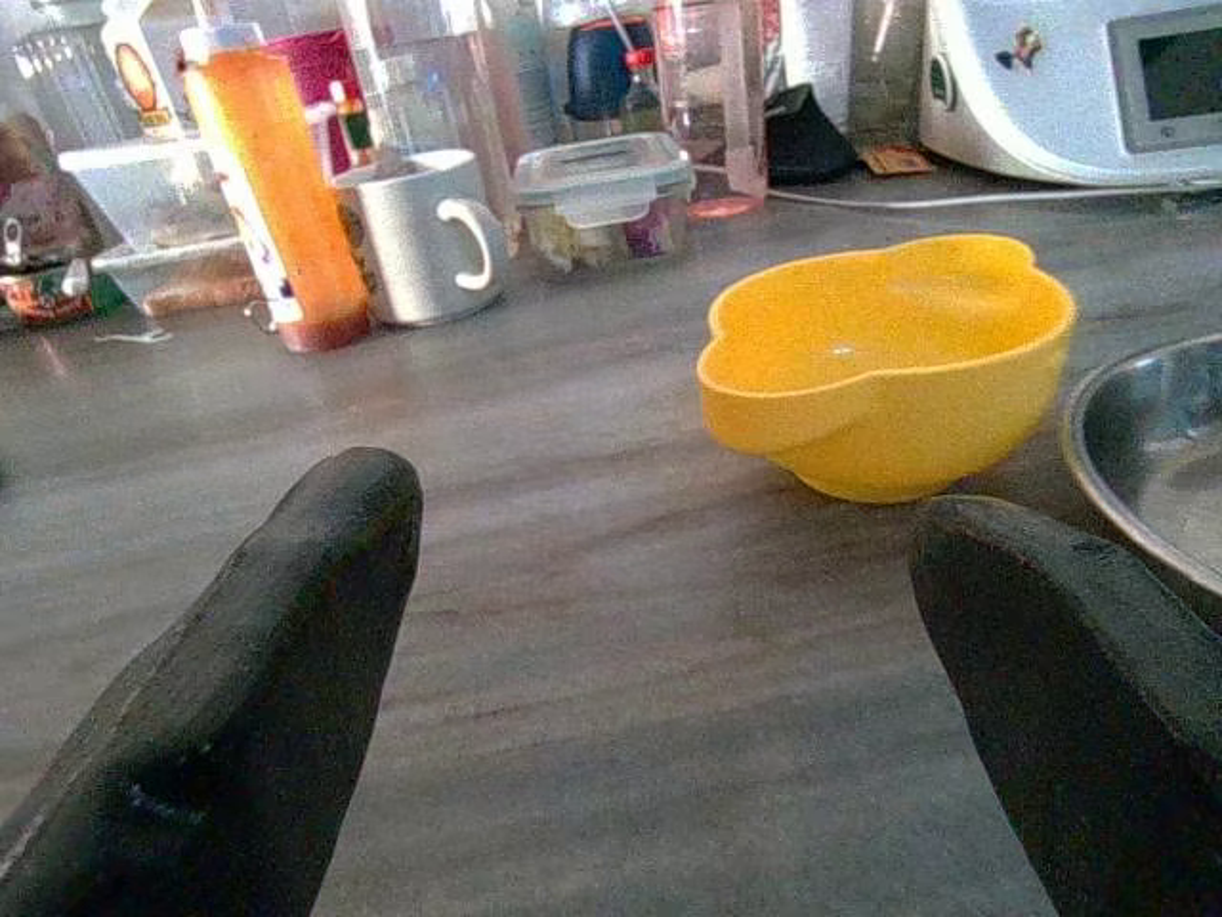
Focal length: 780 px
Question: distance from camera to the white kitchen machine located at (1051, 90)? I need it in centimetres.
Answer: ~45.8 cm

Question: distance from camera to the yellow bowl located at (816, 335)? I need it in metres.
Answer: ~0.282 m

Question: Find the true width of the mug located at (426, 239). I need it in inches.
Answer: ~3.3 in

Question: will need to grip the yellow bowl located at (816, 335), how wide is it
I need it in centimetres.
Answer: ~9.9 cm

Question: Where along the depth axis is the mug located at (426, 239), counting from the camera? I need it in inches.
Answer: ~17.0 in

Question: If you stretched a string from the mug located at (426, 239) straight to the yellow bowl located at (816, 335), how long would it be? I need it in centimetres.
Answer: ~24.6 cm

